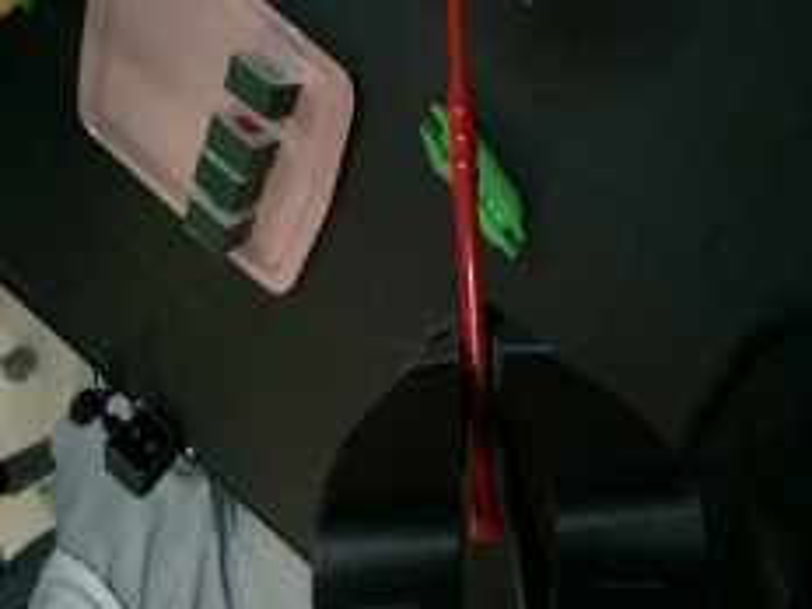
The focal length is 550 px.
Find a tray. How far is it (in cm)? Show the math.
Pixel: (162, 26)
Endpoints: (134, 172), (270, 12)
Size in the image = sqrt((270 - 134)**2 + (172 - 12)**2) = 210 px
True size ~ 15.8 cm
Distance = focal length * true size / size in the image = 550 * 15.8 / 210 = 41.4 cm
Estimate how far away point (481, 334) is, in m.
0.123
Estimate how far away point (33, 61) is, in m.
0.454
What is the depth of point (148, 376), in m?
0.499
